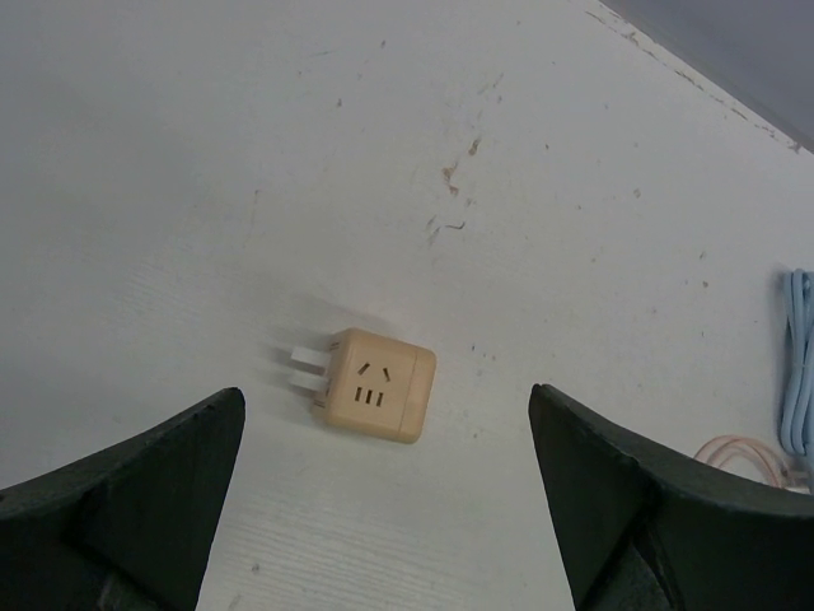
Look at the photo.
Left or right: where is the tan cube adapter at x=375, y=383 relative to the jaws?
left
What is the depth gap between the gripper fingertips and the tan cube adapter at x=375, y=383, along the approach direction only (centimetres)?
7.3
